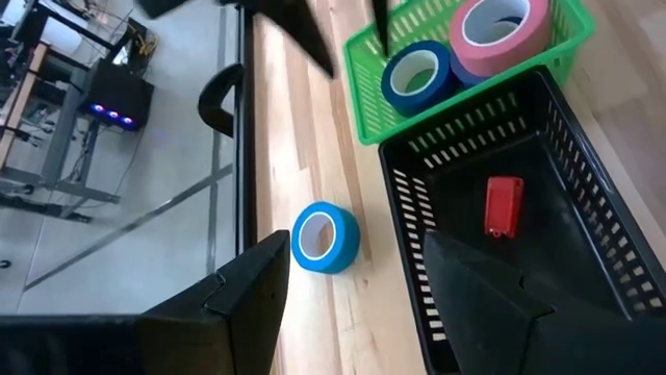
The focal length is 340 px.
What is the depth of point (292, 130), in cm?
39.6
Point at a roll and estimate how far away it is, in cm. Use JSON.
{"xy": [329, 260], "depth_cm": 27.8}
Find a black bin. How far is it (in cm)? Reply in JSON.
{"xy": [507, 133], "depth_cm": 23.4}
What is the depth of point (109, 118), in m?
2.841
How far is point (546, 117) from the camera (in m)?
0.204
